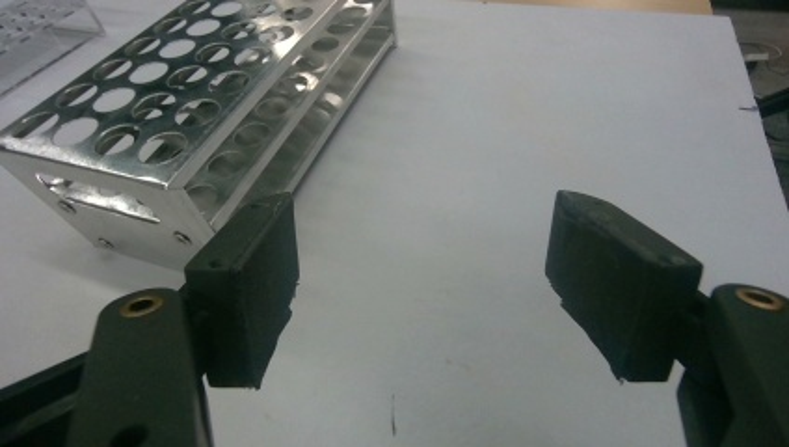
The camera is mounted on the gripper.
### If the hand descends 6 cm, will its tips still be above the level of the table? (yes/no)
Yes

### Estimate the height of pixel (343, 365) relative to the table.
Around 0.0 cm

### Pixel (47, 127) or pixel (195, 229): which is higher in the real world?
Pixel (47, 127)

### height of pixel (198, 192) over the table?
Around 4.3 cm

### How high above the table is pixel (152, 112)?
Around 7.3 cm

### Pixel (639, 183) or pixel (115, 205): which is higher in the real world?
Pixel (115, 205)

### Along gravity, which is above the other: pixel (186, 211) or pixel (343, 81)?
Pixel (186, 211)

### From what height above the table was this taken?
Around 17.2 cm

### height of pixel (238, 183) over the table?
Around 4.3 cm

